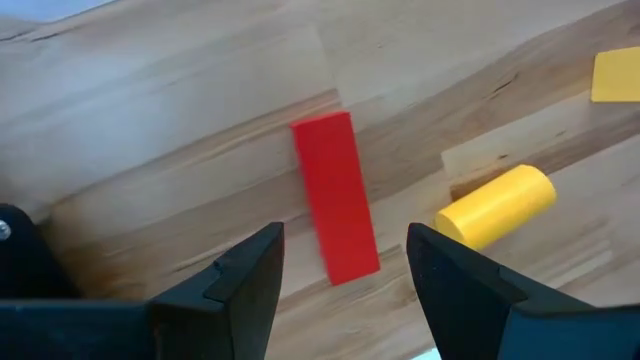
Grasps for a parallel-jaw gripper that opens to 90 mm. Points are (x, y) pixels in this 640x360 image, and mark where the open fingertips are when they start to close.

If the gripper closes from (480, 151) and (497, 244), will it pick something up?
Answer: Yes

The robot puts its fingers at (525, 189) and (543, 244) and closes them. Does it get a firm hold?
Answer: No

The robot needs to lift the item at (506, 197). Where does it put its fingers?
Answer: [[467, 156], [504, 241]]

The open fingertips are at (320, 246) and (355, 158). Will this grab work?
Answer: No

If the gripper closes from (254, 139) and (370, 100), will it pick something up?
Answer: No

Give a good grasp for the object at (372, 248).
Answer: [[291, 217], [381, 190]]

